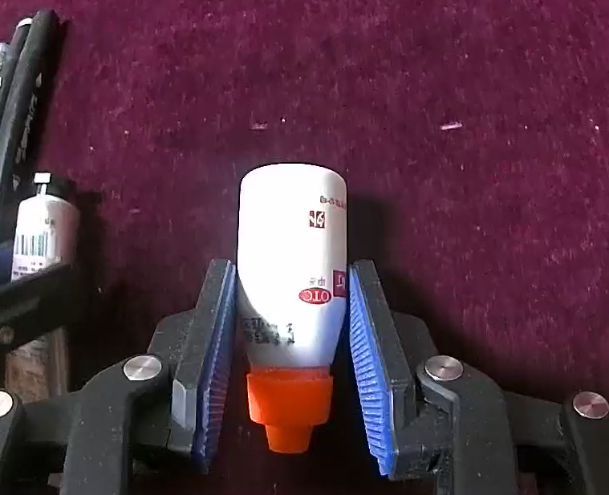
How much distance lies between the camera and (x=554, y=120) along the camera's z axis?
120 millimetres

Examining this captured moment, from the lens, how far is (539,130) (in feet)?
0.398

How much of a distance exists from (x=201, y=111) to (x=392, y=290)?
0.090 m

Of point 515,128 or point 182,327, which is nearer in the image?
point 182,327

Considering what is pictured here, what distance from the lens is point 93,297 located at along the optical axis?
157 mm

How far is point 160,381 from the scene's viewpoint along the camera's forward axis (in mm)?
84

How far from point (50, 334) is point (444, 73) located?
146 mm

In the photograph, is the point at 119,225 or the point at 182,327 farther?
the point at 119,225

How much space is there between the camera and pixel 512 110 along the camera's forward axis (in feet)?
0.412

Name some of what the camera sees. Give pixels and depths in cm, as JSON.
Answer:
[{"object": "white bottle", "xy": [293, 243], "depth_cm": 11.1}]

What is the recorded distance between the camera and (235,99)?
15.9 centimetres

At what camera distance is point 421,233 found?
12.6 centimetres

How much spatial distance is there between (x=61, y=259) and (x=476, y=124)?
13.5cm

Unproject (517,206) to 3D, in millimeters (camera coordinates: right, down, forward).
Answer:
(55, -9, 119)

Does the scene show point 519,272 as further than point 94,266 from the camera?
No

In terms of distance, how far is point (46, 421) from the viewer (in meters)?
0.073

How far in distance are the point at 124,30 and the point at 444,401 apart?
0.640 ft

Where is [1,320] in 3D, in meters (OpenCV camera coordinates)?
(-0.082, 0.023, 0.117)
